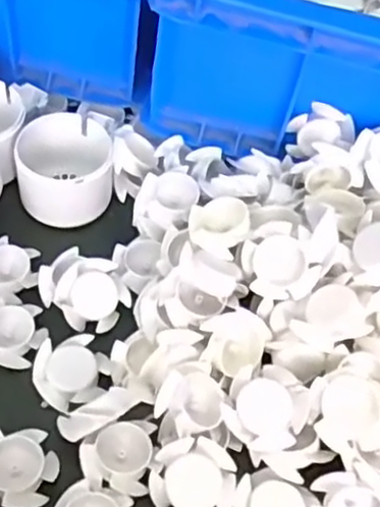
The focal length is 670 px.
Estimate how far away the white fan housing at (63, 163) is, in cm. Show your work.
Opposite edges: (63, 112), (63, 228)
True span ≈ 7.4 cm
Span in pixels = 228 − 112 = 116 px
Distance = focal length × true span ÷ span in pixels = 670 × 7.4 ÷ 116 = 42.7 cm
